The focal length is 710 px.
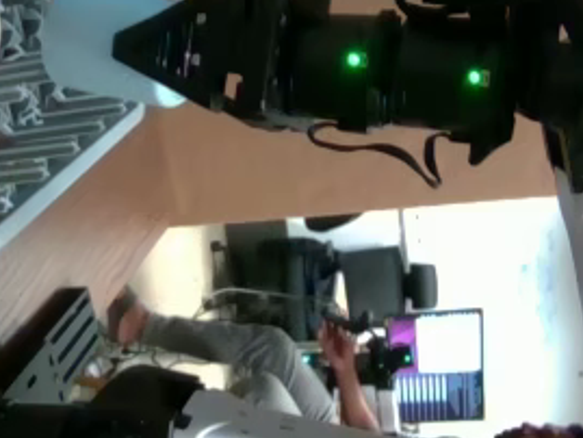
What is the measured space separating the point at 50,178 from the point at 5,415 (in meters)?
0.20

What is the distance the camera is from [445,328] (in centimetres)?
287.5

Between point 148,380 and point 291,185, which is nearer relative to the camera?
point 148,380

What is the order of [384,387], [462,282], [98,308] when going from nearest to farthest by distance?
1. [98,308]
2. [384,387]
3. [462,282]

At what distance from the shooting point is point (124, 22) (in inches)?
15.95

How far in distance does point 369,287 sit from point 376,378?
59.2 cm

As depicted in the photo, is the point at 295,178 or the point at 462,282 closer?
the point at 295,178

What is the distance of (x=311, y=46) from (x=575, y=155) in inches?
5.29

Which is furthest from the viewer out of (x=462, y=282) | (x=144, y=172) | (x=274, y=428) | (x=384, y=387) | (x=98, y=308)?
(x=462, y=282)

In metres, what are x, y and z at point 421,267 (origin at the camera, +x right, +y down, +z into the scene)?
(0.568, 0.225, 3.340)

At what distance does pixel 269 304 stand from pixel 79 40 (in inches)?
119.41

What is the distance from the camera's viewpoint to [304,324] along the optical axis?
3322 millimetres

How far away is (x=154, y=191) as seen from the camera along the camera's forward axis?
911mm

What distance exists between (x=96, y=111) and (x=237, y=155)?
12.65 inches

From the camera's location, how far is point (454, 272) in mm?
3589

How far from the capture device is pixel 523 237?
3.53 meters

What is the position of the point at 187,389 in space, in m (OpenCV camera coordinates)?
(-0.070, 0.114, 0.462)

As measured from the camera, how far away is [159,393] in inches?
17.69

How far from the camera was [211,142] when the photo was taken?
0.96 meters

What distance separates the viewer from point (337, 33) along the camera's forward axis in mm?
372

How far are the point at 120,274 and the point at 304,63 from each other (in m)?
0.47

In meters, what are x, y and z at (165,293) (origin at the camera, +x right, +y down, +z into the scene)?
(-0.539, 0.318, 2.953)
